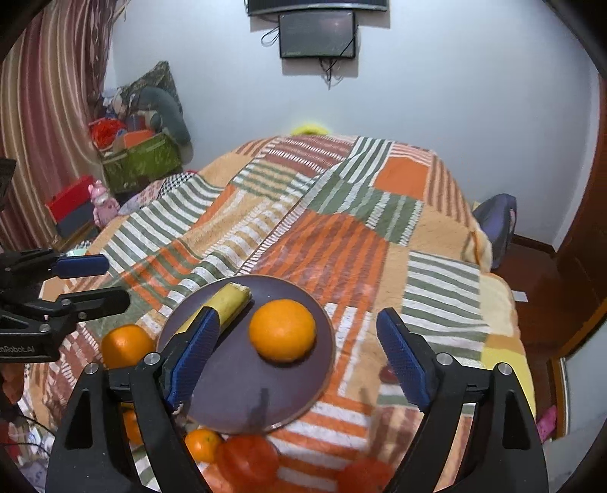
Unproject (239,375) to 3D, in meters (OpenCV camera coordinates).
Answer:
(-0.058, 0.127, 0.211)

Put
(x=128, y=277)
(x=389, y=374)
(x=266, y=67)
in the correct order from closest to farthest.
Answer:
(x=389, y=374) → (x=128, y=277) → (x=266, y=67)

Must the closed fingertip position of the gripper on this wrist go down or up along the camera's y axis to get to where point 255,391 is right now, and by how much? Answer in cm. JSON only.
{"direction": "down", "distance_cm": 10.0}

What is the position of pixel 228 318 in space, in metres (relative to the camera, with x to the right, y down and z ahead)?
(-0.076, 0.075, 0.245)

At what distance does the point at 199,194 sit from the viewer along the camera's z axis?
0.474 m

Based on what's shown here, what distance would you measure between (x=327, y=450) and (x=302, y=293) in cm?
18.0

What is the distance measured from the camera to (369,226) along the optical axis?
0.397m

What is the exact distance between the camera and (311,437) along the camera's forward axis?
158mm

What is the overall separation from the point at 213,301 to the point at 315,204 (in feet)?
0.897

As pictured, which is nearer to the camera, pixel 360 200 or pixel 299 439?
pixel 299 439

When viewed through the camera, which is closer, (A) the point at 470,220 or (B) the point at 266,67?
(A) the point at 470,220

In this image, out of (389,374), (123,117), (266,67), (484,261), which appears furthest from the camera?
(123,117)

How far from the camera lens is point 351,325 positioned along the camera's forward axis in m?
0.249

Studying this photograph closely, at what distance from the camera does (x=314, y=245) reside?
0.362m

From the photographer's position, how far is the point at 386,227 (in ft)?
1.319

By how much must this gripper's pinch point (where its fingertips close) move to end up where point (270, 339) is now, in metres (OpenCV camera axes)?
(-0.025, 0.043, 0.072)

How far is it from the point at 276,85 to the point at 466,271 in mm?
1325

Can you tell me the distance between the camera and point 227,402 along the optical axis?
184mm

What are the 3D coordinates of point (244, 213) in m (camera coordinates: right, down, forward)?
(-0.100, -0.072, 0.437)

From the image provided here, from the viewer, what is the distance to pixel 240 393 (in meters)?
0.195

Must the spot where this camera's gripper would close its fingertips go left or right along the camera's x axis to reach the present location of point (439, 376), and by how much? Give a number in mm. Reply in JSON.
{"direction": "right", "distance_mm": 49}

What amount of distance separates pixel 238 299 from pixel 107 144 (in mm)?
1699

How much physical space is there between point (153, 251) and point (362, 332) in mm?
367

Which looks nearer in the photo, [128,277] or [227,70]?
[128,277]

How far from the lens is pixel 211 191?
1.589 ft

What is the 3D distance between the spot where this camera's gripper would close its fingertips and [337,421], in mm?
129

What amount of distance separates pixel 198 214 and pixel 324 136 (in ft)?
1.380
